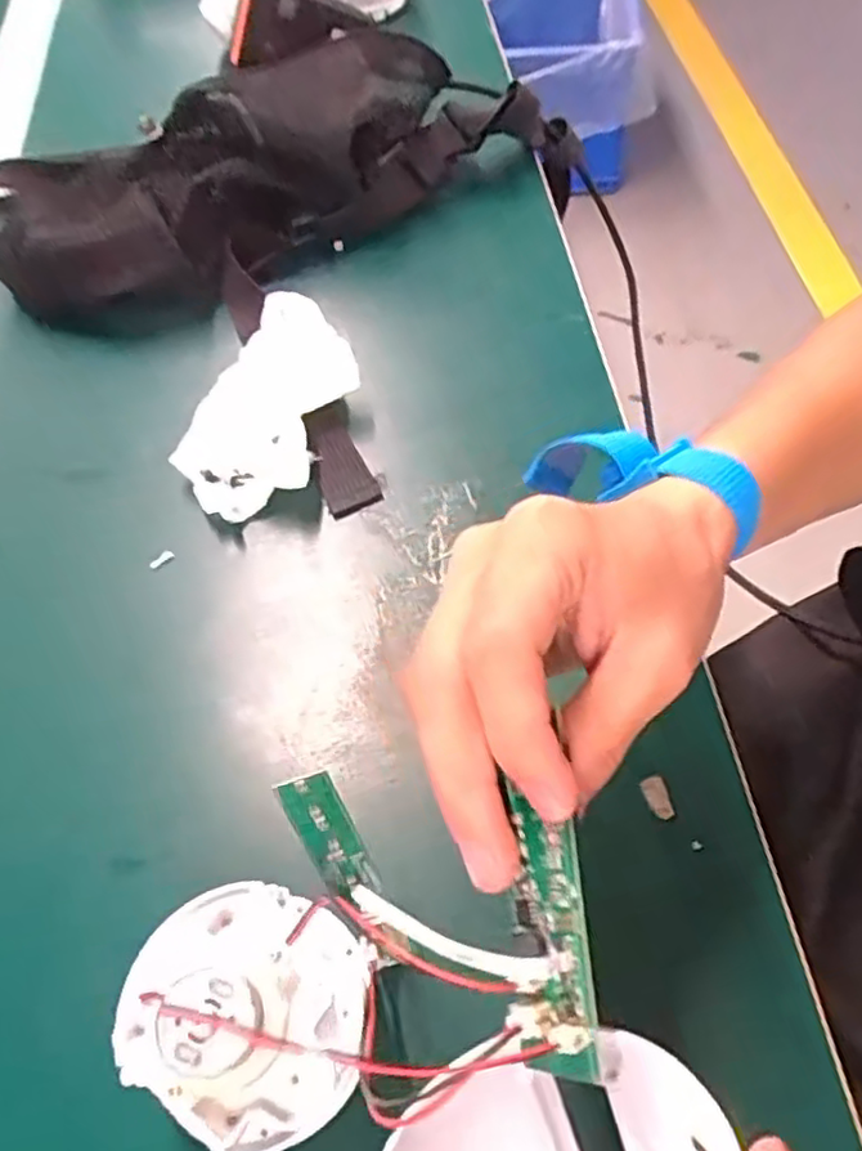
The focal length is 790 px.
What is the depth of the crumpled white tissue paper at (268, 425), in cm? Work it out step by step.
Edge pixels: (322, 312), (208, 515)
True size ≈ 11.4 cm
Size in pixels = √((322 − 208)² + (515 − 312)²) = 233 px
Depth = focal length × true size ÷ size in pixels = 790 × 11.4 ÷ 233 = 38.7 cm
